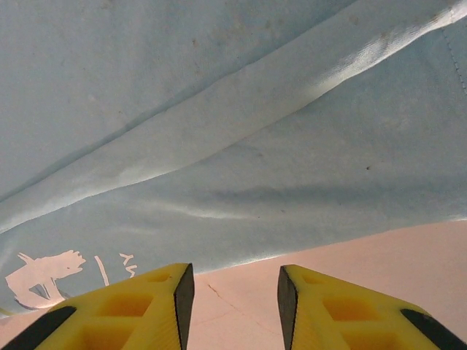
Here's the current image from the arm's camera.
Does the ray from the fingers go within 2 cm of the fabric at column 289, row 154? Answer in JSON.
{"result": false}
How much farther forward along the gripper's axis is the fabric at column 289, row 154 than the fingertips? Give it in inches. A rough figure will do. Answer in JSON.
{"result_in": 3}
